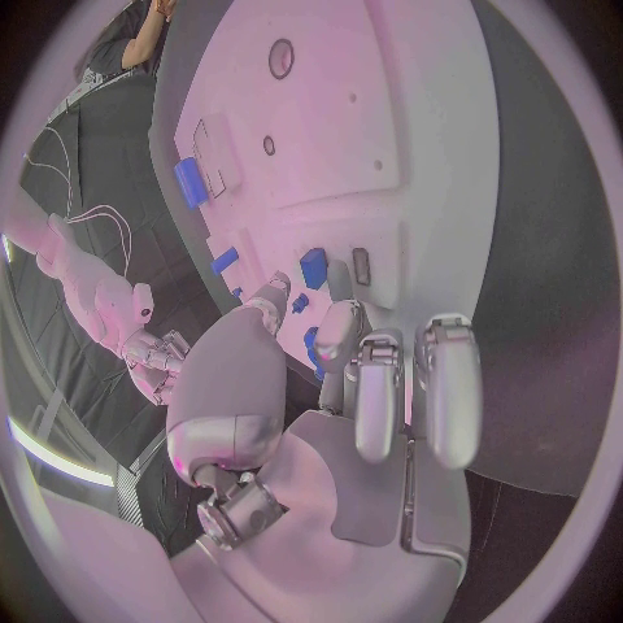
What is the depth value of the spot at (270,212) (cm)? Reply in plain English.

The camera is separated from the spot at (270,212) by 15.2 centimeters.

Determine the additional camera distance of the spot at (182,284) over the spot at (371,135). Answer in cm. Reply in plain English.

The spot at (182,284) is farther from the camera than the spot at (371,135) by 83.0 centimeters.

Say the depth of the spot at (408,327). Answer in cm. Reply in plain English.

The distance between the lens and the spot at (408,327) is 12.4 centimeters.

Find the real distance, not the image one, between the spot at (182,284) and the spot at (371,135). Answer in cm. Reply in plain English.

The Euclidean distance from the spot at (182,284) to the spot at (371,135) measures 118.3 centimeters.

Depth order question: does the spot at (247,292) come after the spot at (366,160) going away from the camera?

Yes.

How far apart, point to point, are the spot at (270,212) and the spot at (366,160) (cm)? Reply in plain English.

In the real scene, the spot at (270,212) and the spot at (366,160) are separated by 10.4 centimeters, point to point.

What's the camera depth reading for the spot at (268,274) (cm)? Reply in plain English.

Looking through the camera, the spot at (268,274) is about 21.9 centimeters away.

Please give distance of the spot at (268,274) from the spot at (408,327). Answer in cm. Reply in plain English.

Taking depth into account, the spot at (268,274) and the spot at (408,327) are 17.1 centimeters apart.

